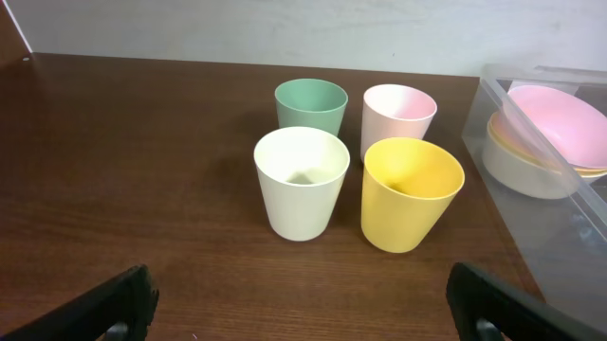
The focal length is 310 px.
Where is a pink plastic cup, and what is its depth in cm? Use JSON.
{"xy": [399, 107], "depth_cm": 36.0}
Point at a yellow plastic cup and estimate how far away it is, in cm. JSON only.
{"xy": [413, 173], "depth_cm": 28.7}
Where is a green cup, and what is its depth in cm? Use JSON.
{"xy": [310, 98], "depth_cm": 36.6}
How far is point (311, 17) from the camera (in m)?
0.544
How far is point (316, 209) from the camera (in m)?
0.252
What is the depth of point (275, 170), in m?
0.291
